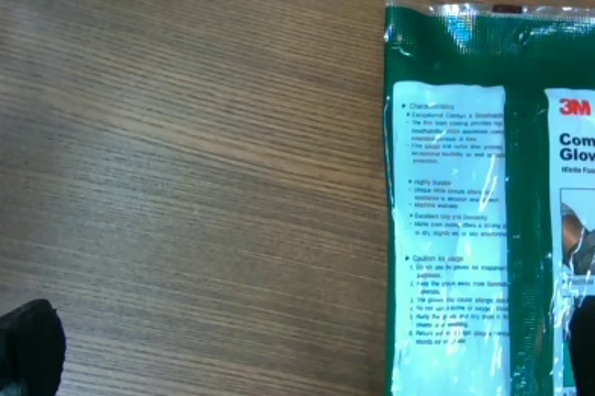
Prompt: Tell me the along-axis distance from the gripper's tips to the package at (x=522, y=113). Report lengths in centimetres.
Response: About 14 centimetres, forward only.

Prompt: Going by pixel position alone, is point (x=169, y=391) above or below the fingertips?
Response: In the picture, point (x=169, y=391) is below the fingertips.

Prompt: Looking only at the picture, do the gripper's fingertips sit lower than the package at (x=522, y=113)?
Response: Yes.

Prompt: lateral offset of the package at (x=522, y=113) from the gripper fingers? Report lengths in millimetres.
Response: Estimate: 95 millimetres right.

